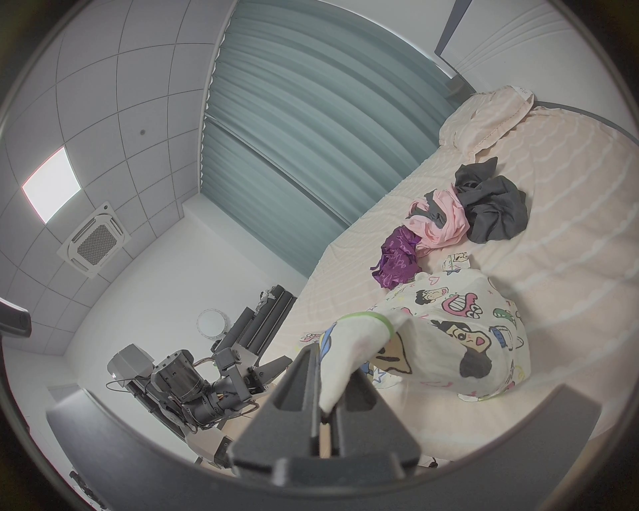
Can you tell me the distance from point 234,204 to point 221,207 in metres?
0.466

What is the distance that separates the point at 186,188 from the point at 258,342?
9.626ft

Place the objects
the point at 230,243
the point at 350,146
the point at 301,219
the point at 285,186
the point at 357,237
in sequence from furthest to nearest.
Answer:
the point at 230,243, the point at 301,219, the point at 285,186, the point at 350,146, the point at 357,237

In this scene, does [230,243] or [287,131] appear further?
[230,243]

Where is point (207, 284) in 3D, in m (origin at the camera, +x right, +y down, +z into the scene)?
(-1.957, 0.513, 2.694)

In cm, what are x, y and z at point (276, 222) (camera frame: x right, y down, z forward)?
(-64.4, -51.3, 256.0)

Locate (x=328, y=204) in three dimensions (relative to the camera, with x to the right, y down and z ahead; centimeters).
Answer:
(12.0, -60.3, 196.6)

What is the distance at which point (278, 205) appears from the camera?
2.314m

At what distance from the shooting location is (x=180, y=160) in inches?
76.76

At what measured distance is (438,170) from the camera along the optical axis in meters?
0.716

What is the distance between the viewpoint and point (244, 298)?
9.534 feet

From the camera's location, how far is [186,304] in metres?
2.400

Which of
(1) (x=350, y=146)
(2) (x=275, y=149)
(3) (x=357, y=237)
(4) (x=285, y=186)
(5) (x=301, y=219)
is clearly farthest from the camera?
(5) (x=301, y=219)

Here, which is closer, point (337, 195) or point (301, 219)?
point (337, 195)

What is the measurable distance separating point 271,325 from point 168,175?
2859 mm

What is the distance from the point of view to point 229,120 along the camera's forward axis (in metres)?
1.656

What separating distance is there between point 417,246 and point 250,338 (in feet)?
8.795

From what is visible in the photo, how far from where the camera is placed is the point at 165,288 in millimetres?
2310

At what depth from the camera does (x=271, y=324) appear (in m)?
2.641

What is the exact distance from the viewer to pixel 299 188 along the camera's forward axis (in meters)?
1.994

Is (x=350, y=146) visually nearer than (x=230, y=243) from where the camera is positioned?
Yes

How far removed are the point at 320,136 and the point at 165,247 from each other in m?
3.218

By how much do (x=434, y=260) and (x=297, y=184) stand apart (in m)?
1.866
